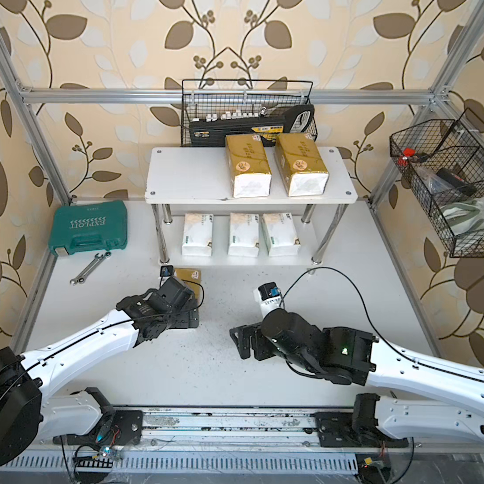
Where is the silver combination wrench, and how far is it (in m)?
(79, 279), 1.012 m
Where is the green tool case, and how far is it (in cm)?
(101, 226), 108.8 cm
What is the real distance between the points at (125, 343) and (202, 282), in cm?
47.5
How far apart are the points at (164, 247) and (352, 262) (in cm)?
61.1
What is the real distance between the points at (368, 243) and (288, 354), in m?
0.71
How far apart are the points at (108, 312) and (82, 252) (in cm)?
56.3
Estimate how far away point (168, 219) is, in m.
1.07
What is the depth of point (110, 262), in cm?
107.1
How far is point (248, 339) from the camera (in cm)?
65.5
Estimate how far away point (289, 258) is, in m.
0.98
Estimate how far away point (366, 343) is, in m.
0.51
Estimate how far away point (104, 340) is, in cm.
52.7
